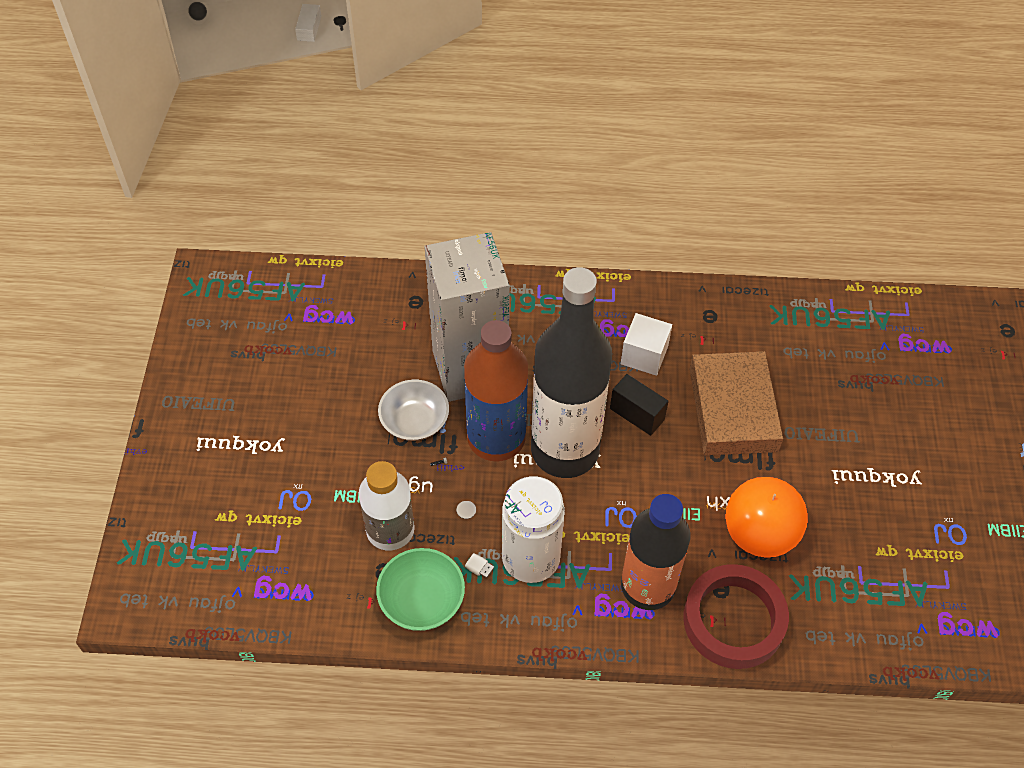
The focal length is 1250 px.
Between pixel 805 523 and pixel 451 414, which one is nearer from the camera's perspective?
pixel 805 523

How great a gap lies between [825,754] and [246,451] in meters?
1.057

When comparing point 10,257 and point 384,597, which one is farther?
point 10,257

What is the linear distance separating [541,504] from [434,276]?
258mm

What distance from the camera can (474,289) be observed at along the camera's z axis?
126.4 cm

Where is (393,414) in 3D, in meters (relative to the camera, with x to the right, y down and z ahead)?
(-0.132, 0.034, 1.401)

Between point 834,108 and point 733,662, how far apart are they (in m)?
1.732

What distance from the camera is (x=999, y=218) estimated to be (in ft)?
8.209

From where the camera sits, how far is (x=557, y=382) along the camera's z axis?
1214 millimetres

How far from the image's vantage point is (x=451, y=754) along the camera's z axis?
6.262 feet

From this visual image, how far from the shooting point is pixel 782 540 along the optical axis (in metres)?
1.265

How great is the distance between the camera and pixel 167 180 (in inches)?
99.94

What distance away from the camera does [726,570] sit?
128.2 cm

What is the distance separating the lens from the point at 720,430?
4.482 feet

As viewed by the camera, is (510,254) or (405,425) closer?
(405,425)

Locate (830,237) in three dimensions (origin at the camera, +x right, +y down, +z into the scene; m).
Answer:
(0.627, -0.289, 2.472)

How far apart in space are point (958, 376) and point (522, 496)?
1.863 ft
